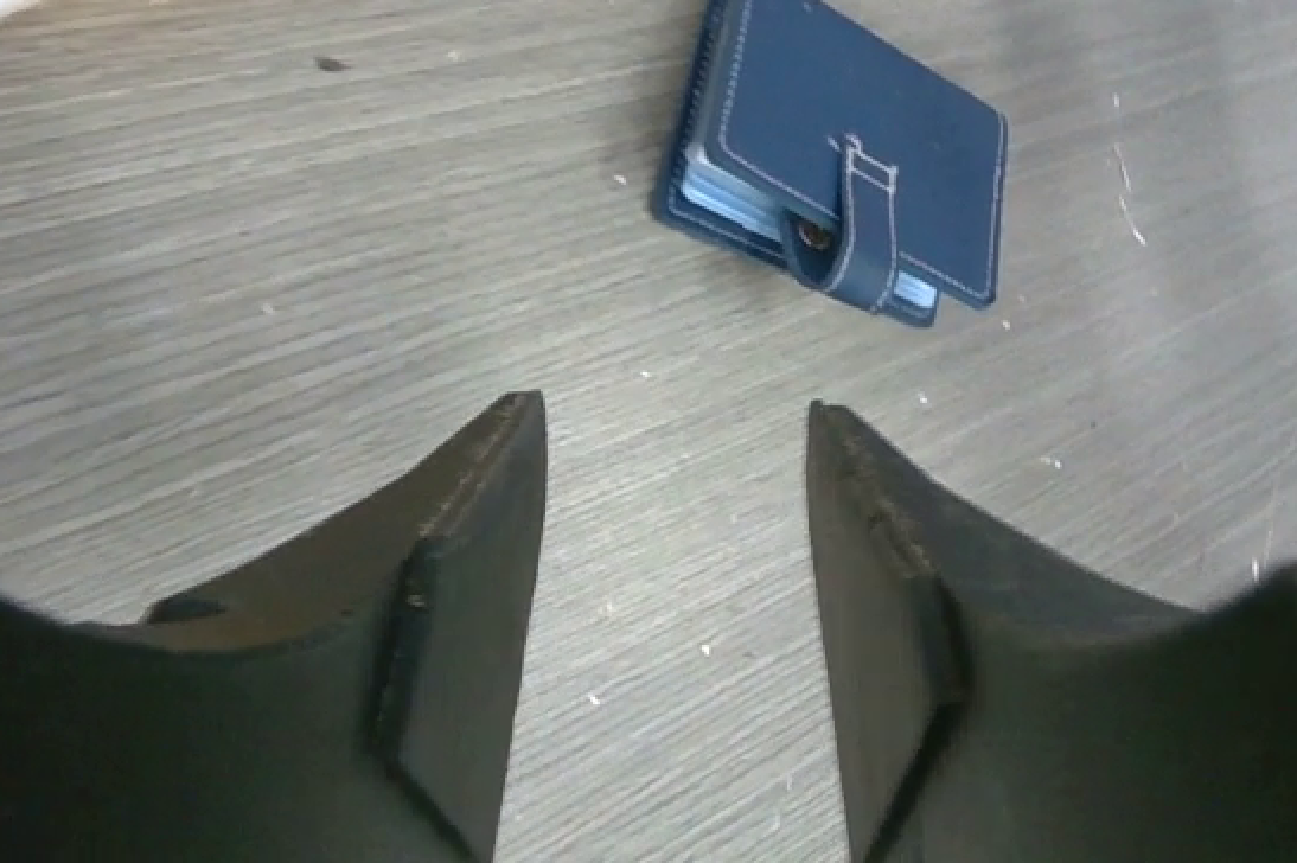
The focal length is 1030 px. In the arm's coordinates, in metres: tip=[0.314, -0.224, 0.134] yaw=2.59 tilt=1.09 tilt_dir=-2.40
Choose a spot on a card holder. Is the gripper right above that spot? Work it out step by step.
Card holder: at (833, 169)
Spot straight below the gripper: (448, 431)
Gap right in the picture ≈ 0.090 m
Gap up in the picture ≈ 0.069 m
Picture right, in the arm's axes = (cos(yaw), sin(yaw)) = (cos(2.59), sin(2.59)) = (-0.852, 0.524)
Picture up, in the arm's axes = (-sin(yaw), cos(yaw)) = (-0.524, -0.852)
Move = gap right × picture right + gap up × picture up = 0.090 × (-0.852, 0.524) + 0.069 × (-0.524, -0.852) = (-0.113, -0.012) m
Goal = tip + move = (0.314, -0.224) + (-0.113, -0.012) = (0.201, -0.236) m
Length of the move = √((-0.113)² + (-0.012)²) = 0.114 m
Lined up (within 0.02 m)? 0.114 ≥ 0.02, so no
